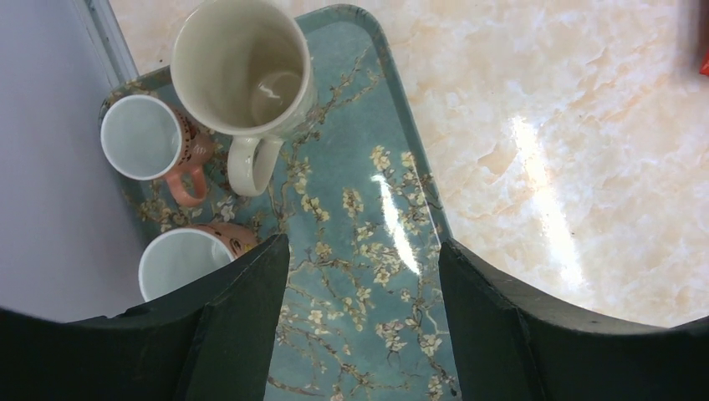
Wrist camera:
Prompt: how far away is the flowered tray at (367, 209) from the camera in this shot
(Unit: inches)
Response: ~15.0 in

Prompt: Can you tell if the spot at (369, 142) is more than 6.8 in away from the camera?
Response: yes

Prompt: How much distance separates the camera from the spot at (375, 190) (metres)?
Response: ~0.380 m

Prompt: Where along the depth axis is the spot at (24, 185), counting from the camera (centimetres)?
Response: ~27.5 cm

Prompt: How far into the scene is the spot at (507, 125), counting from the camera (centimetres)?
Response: ~37.9 cm

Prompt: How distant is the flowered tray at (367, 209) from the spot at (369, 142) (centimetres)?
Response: ~7.0 cm

